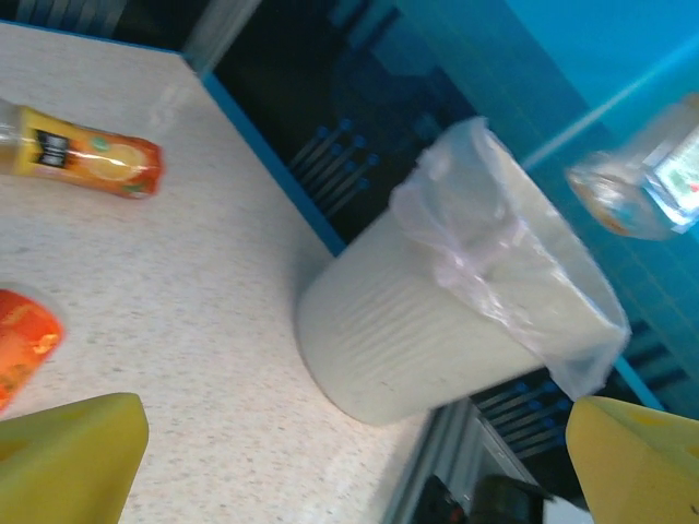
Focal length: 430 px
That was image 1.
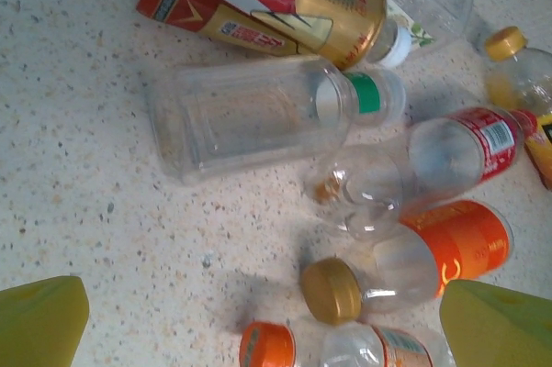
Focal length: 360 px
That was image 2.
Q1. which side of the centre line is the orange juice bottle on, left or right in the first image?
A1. left

